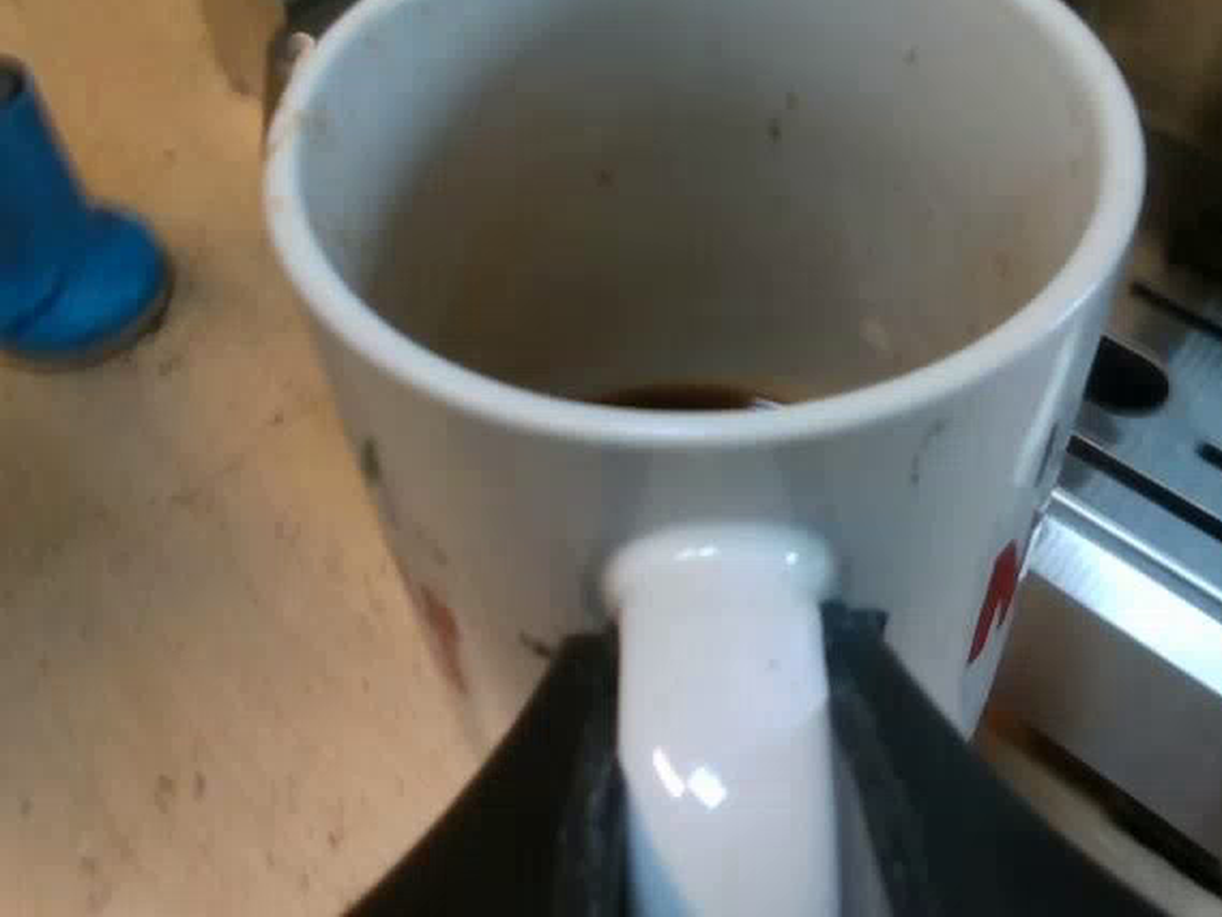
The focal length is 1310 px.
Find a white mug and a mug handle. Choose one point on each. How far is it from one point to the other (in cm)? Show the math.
White mug: at (789, 149), depth ≈ 16.4 cm
Mug handle: at (722, 739), depth ≈ 9.2 cm
Offset across the image ≈ 5.7 cm
Depth offset = 16.4 − 9.2 = 7.2 cm
Distance = √(offset across the image² + depth offset²) = √(5.7² + 7.2²) = 9.2 cm
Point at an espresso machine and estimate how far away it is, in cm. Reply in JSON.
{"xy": [1190, 653], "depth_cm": 24.4}
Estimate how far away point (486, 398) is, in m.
0.100
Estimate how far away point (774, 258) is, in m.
0.177
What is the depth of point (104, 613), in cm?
30.8
